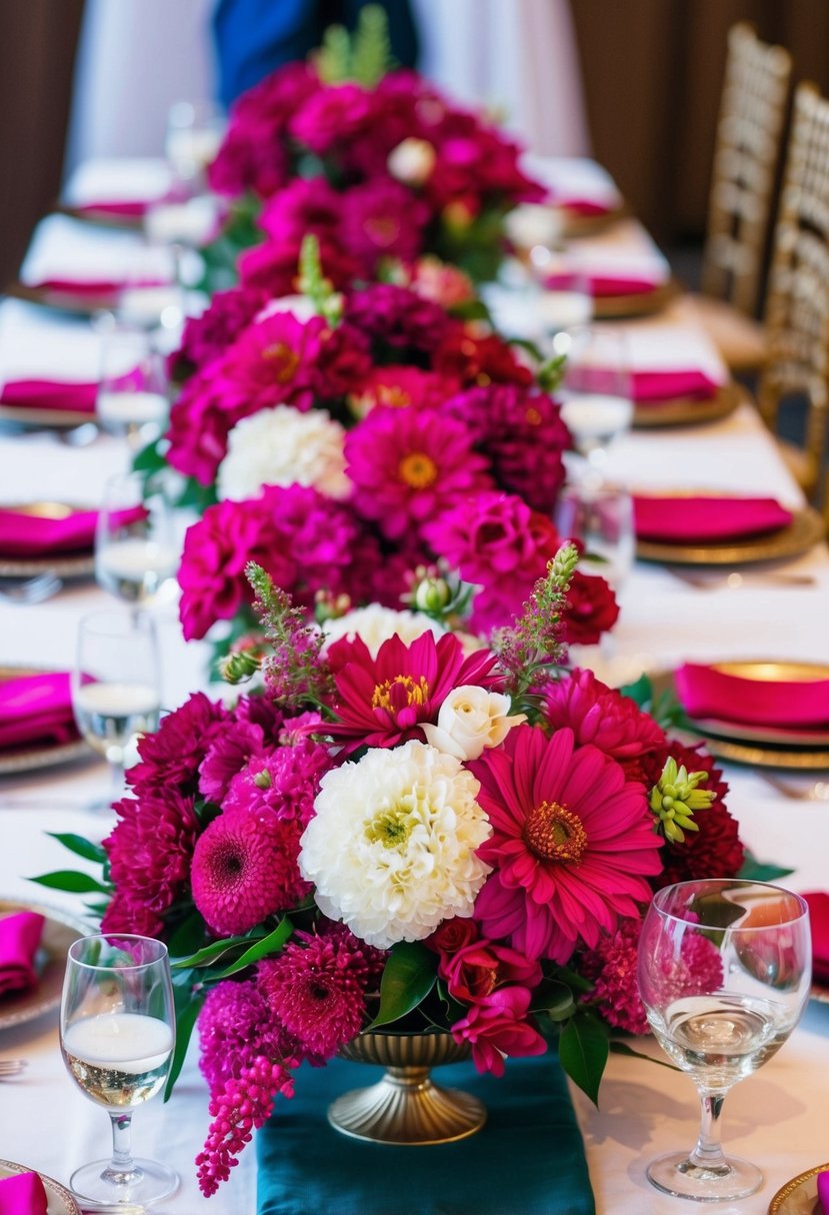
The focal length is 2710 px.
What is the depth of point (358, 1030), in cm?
139.0
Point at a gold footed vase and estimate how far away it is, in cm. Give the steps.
Location: (406, 1092)
Endpoints: (338, 1097), (485, 1107)
Apparent size = sqrt((485 - 338)^2 + (1107 - 1097)^2) = 147 px
True size: about 8.1 cm
Depth = focal length * true size / apparent size = 2710 * 8.1 / 147 = 149.3 cm
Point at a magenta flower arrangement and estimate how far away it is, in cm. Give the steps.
Location: (402, 847)
Endpoints: (106, 924), (718, 774)
Apparent size = sqrt((718 - 106)^2 + (924 - 774)^2) = 630 px
True size: about 32.8 cm
Depth = focal length * true size / apparent size = 2710 * 32.8 / 630 = 141.1 cm
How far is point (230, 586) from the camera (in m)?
1.80
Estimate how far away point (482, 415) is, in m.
1.97
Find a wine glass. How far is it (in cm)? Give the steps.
Location: (721, 1007)
Endpoints: (701, 1199), (733, 878)
Apparent size = sqrt((733 - 701)^2 + (1199 - 878)^2) = 323 px
True size: about 16.7 cm
Depth = focal length * true size / apparent size = 2710 * 16.7 / 323 = 140.1 cm
